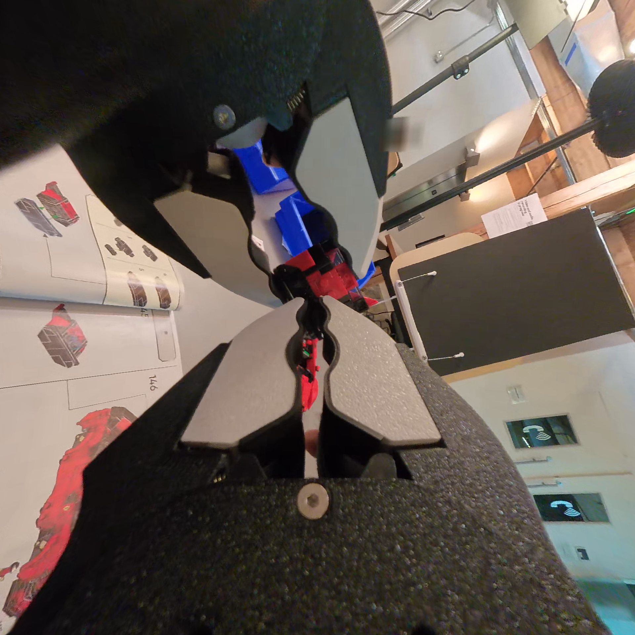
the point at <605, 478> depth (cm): 367
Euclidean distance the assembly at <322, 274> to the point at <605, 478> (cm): 577
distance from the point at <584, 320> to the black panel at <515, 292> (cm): 15
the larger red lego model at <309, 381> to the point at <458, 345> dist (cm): 42
